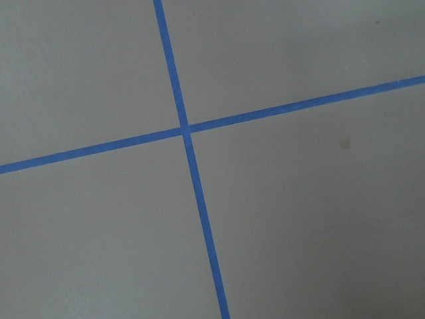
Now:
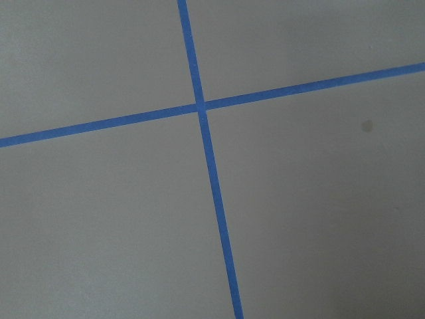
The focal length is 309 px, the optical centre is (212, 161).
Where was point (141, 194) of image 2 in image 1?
[130, 216]
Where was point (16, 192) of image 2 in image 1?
[10, 218]
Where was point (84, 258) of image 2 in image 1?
[76, 281]
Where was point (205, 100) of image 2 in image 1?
[189, 123]
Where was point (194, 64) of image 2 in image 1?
[178, 90]
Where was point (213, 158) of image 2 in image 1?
[199, 179]
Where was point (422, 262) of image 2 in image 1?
[404, 272]
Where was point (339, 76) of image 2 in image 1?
[316, 97]
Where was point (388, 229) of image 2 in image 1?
[370, 242]
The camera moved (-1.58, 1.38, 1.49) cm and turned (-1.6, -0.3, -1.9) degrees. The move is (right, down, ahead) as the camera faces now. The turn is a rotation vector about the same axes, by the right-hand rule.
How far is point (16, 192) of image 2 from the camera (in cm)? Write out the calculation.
Match in image 1: (10, 218)
Lens distortion: small
Without the rotation = (10, 218) rotated by (1.6, 0.3, 1.9) degrees = (12, 202)
Shift in y = 202 - 192 = 10 px
Pixels from centre = 202 - 161 = 41 px
Depth = (focal length * move down - pixels from centre * move ahead) / shift = (309 * 1.38 - 41 * 1.49) / 10 = (426.42 - 61.09) / 10 = 365.33 / 10 = 36.5 cm
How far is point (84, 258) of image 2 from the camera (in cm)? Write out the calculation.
Match in image 1: (76, 281)
Lens distortion: small
Without the rotation = (76, 281) rotated by (1.6, 0.3, 1.9) degrees = (76, 266)
Shift in x = 76 - 84 = -8 px, too small to triangulate
Depth by eye ~ 36.5 cm
